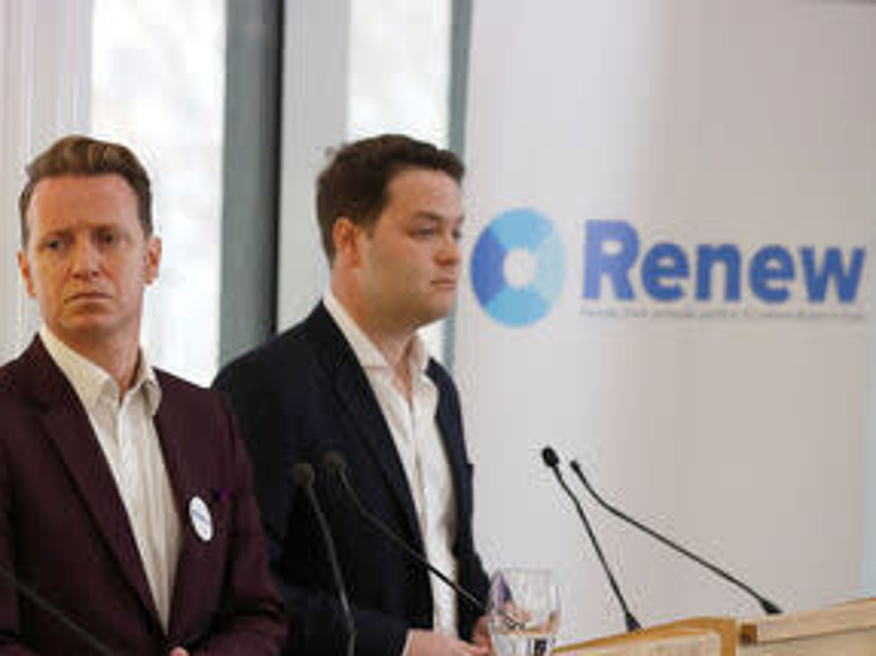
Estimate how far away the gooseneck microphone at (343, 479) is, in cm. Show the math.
Opposite edges: (324, 453), (479, 610)
Physical size across the line of sight ≈ 34.6 cm
Size in pixels = sqrt((479 - 324)^2 + (610 - 453)^2) = 221 px
Focal length ≈ 3880 px
Distance from the camera = focal length * physical size / size in pixels = 3880 * 34.6 / 221 = 607.5 cm
